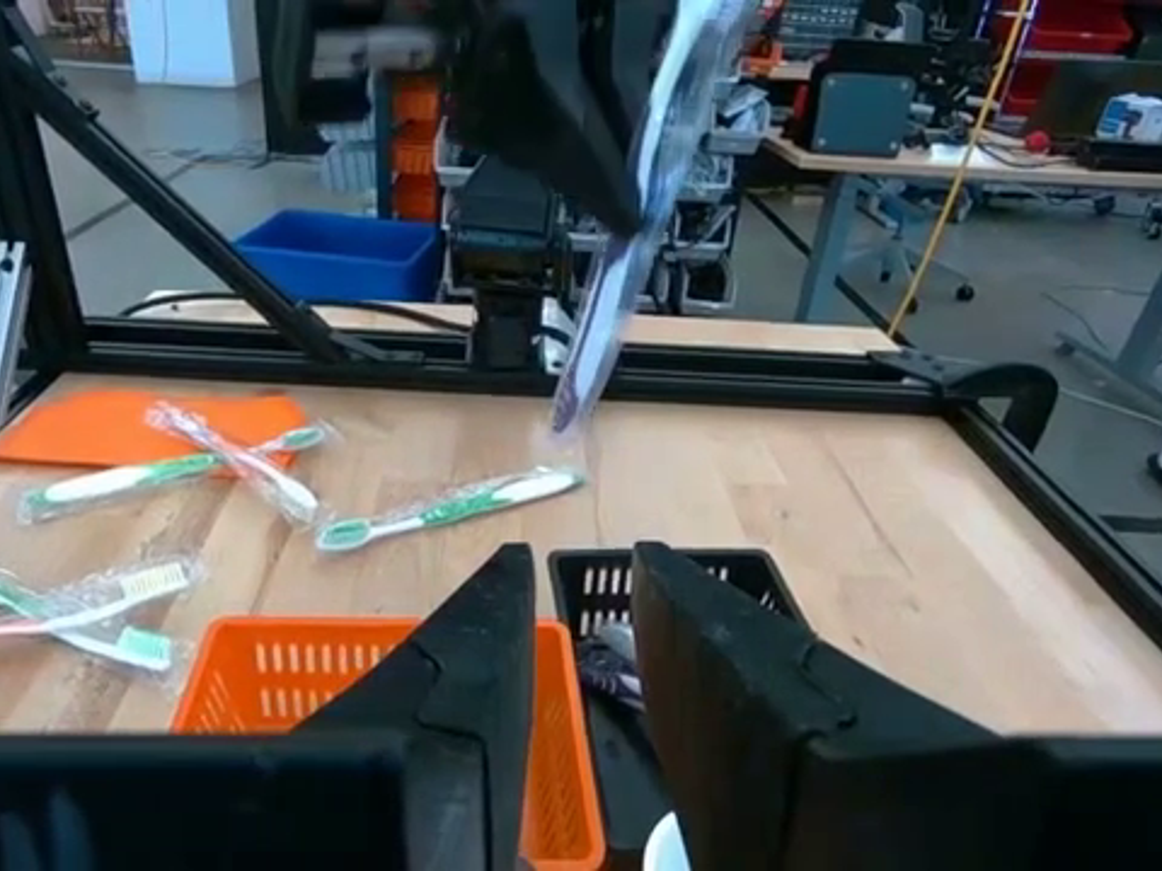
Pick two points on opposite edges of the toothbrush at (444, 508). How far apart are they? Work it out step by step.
Actual span ≈ 17.9 cm
Endpoints: (319, 542), (576, 473)
Apparent span = √((576 − 319)² + (542 − 473)²) = 266 px
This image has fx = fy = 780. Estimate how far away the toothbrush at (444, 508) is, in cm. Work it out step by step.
Distance from the camera = focal length × actual span / apparent span = 780 × 17.9 / 266 = 52.5 cm
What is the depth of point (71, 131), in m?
0.53
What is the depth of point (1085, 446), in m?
2.31
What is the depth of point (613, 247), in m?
0.26
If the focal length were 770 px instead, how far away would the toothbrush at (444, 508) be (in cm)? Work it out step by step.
Distance from the camera = focal length × actual span / apparent span = 770 × 17.9 / 266 = 51.8 cm
